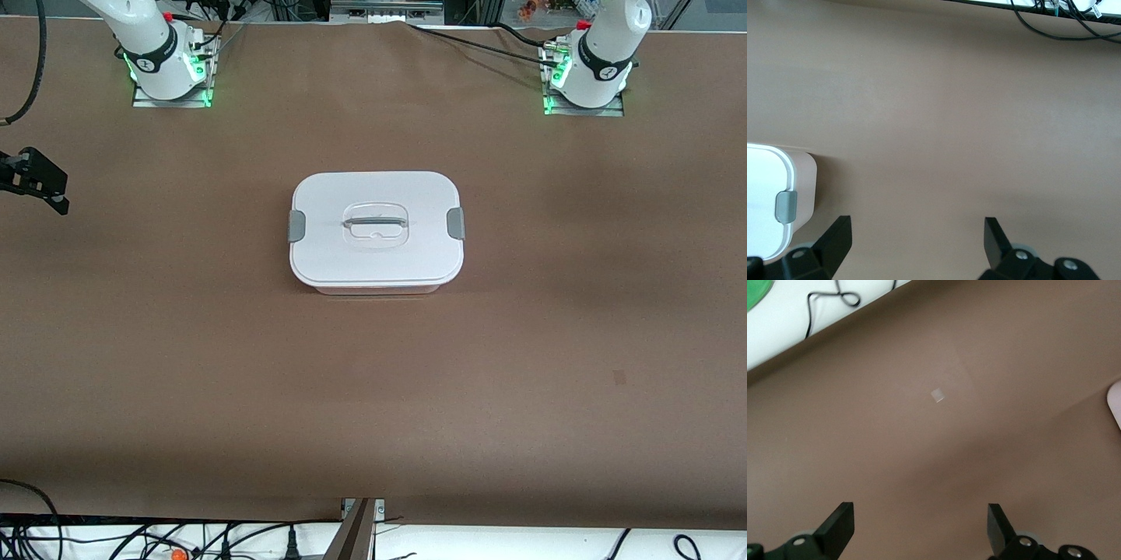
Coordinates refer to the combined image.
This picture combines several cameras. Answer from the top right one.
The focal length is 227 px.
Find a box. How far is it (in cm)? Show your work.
Position in the image: (780, 204)
Opposite edges: (781, 149), (781, 252)
Apparent size = 252 - 149 = 103 px
Actual size ≈ 21.2 cm
Depth = focal length * actual size / apparent size = 227 * 21.2 / 103 = 46.7 cm
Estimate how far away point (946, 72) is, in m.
0.59
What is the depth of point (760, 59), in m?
0.59
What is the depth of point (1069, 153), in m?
0.59
